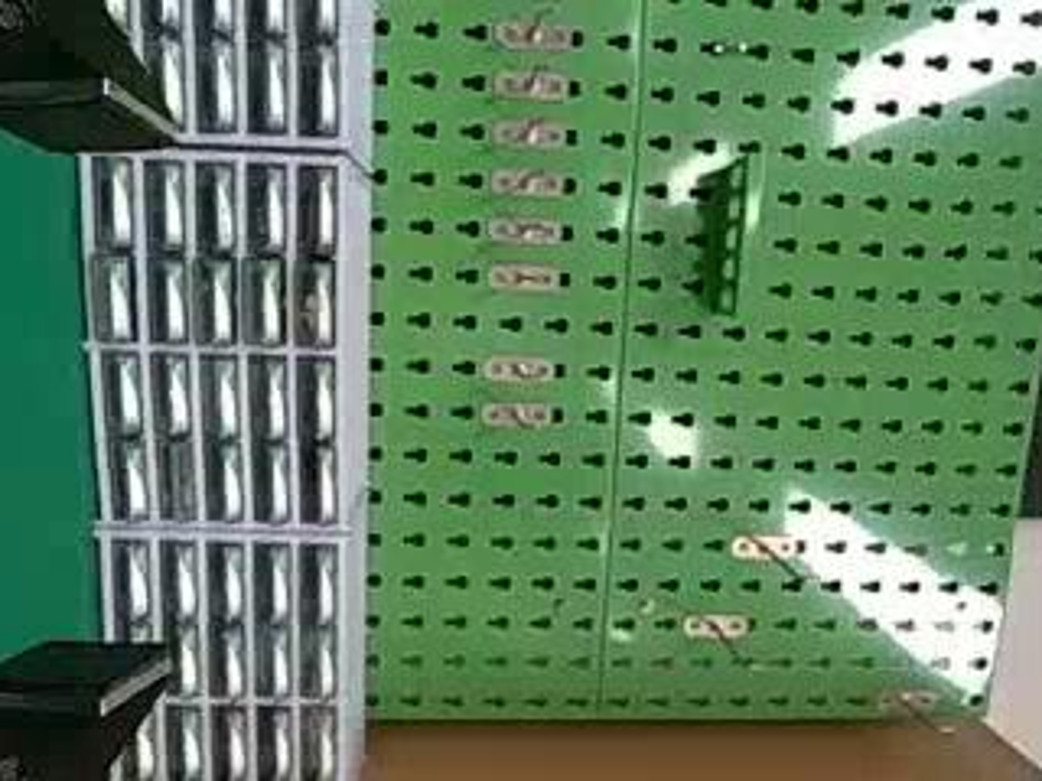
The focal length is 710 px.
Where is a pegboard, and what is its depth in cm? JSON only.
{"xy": [721, 193], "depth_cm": 74.7}
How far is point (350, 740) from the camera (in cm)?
70.6
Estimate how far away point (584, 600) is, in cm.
82.3
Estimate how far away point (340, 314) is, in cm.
60.8
